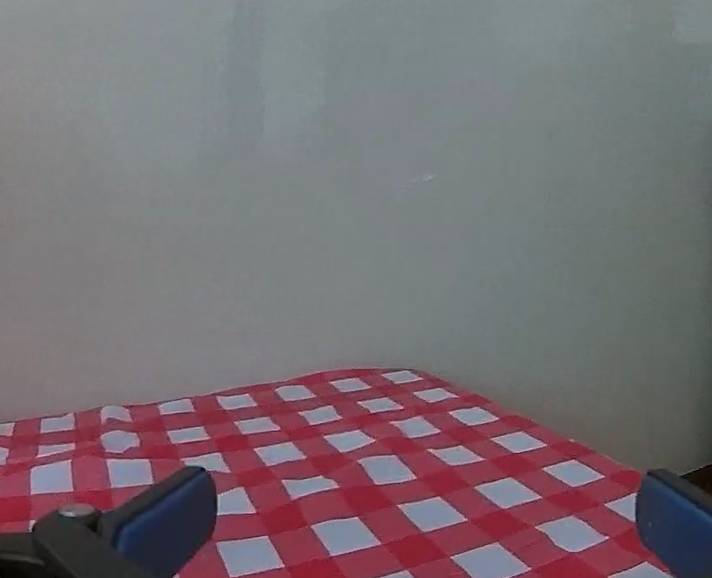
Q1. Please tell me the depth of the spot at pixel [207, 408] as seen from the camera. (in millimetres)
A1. 544 millimetres.

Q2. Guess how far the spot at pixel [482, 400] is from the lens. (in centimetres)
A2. 55.7 centimetres.

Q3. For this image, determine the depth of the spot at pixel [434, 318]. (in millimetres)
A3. 690 millimetres.

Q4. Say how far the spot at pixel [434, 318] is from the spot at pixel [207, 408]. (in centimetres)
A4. 26.7 centimetres.

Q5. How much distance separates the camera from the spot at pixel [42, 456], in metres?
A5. 0.428 metres.

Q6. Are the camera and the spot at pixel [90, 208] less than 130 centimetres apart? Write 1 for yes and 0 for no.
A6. 1

